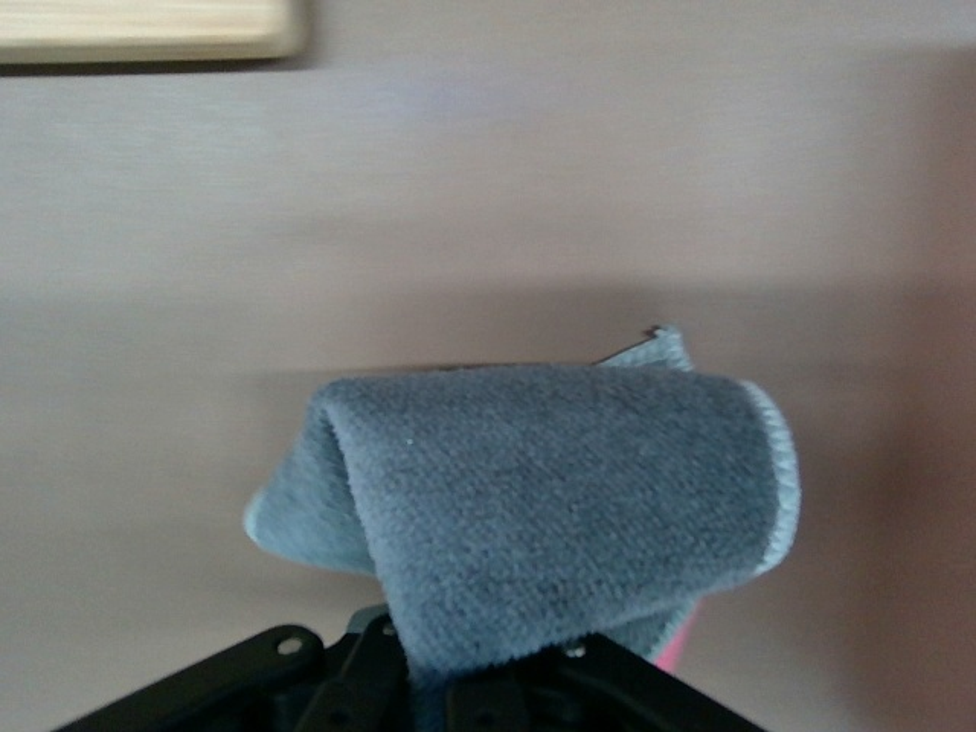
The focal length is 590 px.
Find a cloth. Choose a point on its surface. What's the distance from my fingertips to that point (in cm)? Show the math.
Where the fingertips would meet: at (452, 583), depth ~ 16.4 cm
Cloth: at (534, 504), depth ~ 11.2 cm
Ahead = object depth - fingertip depth = 11.2 - 16.4 = -5.2 cm
Right of the fingertips ~ 1.9 cm
Down from the fingertips ~ -3.4 cm
Total distance = sqrt(ahead**2 + right**2 + down**2) = sqrt((-5.2)**2 + 1.9**2 + (-3.4)**2) = 6.5 cm
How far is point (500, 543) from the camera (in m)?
0.108
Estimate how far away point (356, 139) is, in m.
0.160
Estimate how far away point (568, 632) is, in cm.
10.4
